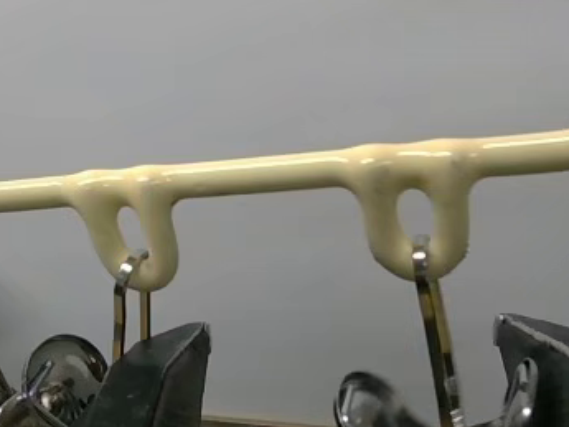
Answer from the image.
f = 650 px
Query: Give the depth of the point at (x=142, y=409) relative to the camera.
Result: Roughly 0.071 metres from the viewpoint.
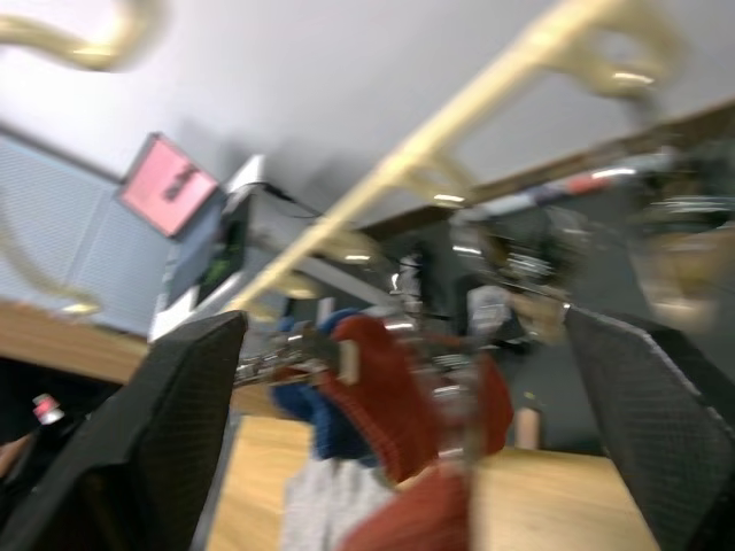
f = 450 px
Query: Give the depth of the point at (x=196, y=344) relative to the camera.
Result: Roughly 0.080 metres from the viewpoint.
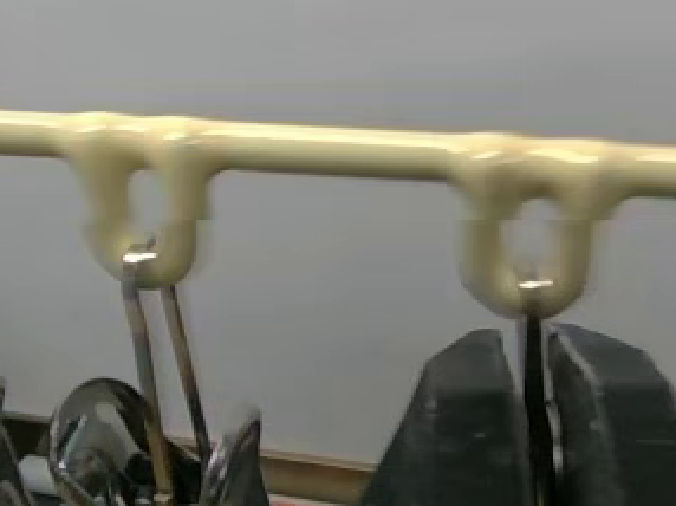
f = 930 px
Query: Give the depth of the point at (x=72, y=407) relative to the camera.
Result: Roughly 0.125 metres from the viewpoint.
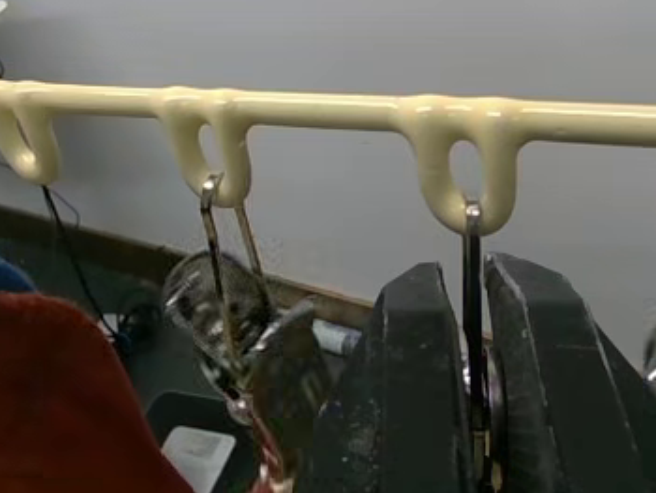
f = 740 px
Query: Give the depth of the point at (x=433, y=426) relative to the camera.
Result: Roughly 0.066 metres from the viewpoint.
